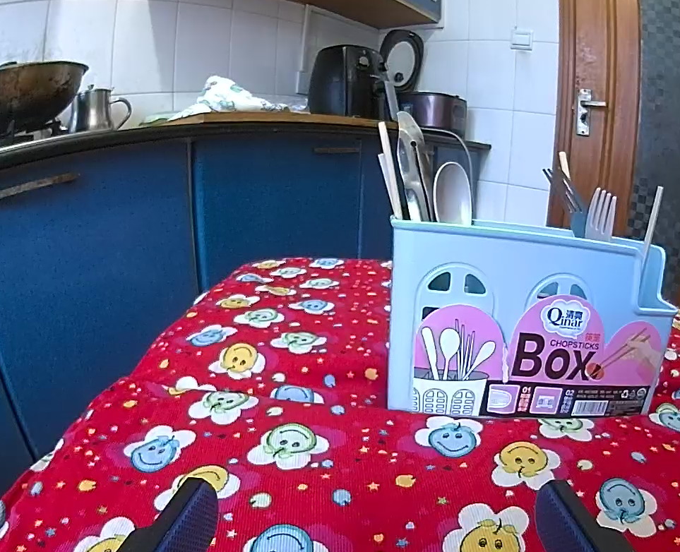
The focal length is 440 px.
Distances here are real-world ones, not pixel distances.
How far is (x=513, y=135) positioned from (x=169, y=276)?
136.0 cm

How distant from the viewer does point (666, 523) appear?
0.135m

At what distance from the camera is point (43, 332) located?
0.529 meters

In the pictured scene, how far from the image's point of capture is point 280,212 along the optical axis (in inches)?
34.50

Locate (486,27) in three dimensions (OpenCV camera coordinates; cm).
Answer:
(54.0, -102.6, 147.2)

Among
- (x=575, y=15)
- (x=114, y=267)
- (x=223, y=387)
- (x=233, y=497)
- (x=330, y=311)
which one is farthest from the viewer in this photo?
(x=575, y=15)

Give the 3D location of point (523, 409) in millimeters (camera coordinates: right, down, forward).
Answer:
(110, 77, 235)

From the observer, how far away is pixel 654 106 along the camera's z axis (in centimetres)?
115.0

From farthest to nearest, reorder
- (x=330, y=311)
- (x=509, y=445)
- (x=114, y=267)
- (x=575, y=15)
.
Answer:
(x=575, y=15) > (x=114, y=267) > (x=330, y=311) > (x=509, y=445)

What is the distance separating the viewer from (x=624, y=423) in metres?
0.218

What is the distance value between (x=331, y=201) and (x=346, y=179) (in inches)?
2.75

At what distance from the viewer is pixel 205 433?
8.73 inches

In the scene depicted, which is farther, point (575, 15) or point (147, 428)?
point (575, 15)

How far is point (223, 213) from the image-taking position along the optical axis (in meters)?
0.764

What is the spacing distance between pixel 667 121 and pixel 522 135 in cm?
56.3

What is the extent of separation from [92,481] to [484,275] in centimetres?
23.2

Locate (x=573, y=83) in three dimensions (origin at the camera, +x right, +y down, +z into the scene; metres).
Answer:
(0.802, -0.742, 1.313)

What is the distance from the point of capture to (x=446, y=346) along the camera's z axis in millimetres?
233

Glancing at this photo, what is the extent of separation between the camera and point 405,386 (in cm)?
24.8

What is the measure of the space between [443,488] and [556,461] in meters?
0.065

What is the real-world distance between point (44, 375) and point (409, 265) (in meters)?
0.585

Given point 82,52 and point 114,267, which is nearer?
point 114,267

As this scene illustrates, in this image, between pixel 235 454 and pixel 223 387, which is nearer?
pixel 235 454
